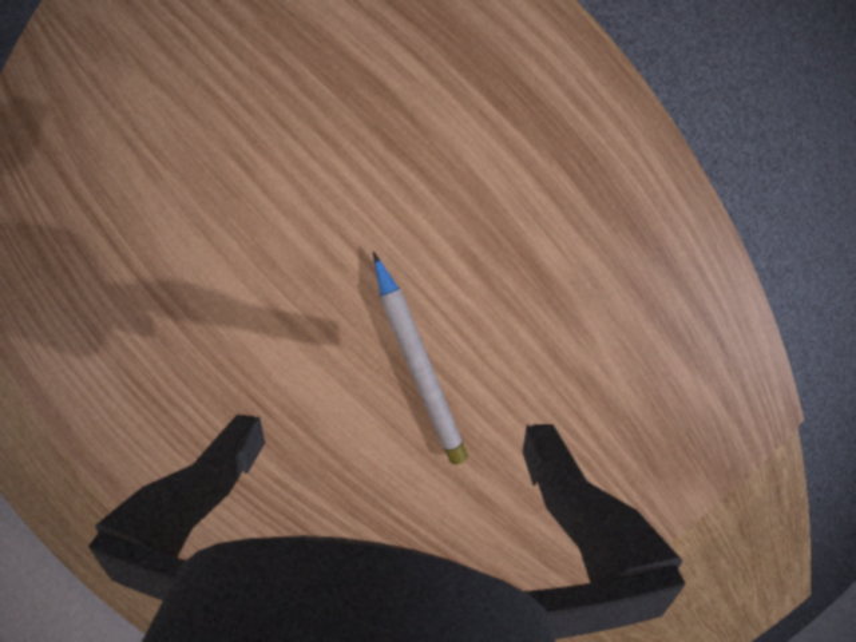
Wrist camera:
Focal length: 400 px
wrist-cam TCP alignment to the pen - Right: 8 mm; up: 3 mm
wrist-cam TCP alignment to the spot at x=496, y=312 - Right: 39 mm; up: 22 mm
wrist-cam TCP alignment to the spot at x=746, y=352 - Right: 181 mm; up: 2 mm
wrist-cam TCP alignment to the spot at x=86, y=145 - Left: 169 mm; up: 113 mm
